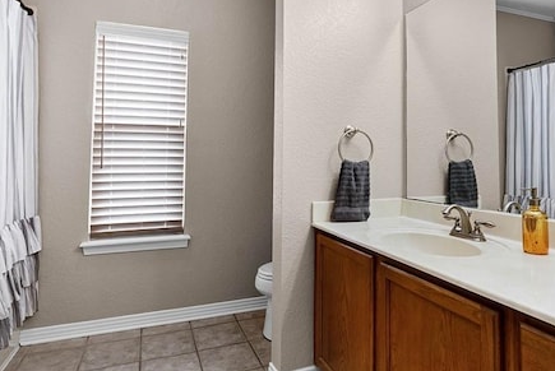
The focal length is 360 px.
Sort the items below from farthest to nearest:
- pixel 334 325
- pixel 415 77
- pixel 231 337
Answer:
pixel 231 337, pixel 415 77, pixel 334 325

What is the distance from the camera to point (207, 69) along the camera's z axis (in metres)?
2.69

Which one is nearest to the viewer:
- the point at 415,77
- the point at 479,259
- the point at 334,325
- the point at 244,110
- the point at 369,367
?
the point at 479,259

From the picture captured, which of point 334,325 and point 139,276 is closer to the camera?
point 334,325

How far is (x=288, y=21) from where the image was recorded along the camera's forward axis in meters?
1.77

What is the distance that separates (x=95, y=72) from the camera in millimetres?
2446

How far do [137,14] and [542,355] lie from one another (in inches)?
111

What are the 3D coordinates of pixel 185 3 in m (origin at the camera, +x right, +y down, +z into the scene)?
(-0.65, -1.31, 2.64)

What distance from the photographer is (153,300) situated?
258 centimetres

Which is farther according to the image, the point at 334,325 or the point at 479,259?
the point at 334,325

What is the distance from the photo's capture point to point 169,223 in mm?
2619

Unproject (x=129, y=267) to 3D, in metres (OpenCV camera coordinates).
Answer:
(-1.03, 0.57, 2.53)

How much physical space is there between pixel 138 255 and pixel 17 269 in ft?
2.31

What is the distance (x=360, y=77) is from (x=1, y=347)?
2.28m

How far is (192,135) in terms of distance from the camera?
2.65 meters

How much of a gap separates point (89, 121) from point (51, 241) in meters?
0.82

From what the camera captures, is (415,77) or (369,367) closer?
(369,367)

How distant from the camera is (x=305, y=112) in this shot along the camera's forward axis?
5.88ft

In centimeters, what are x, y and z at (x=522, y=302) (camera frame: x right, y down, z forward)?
(53, 26, 74)

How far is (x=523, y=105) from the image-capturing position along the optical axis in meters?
1.36

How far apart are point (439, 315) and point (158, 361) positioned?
171cm

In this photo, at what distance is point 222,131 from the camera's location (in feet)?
8.94

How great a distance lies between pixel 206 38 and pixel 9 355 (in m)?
2.37
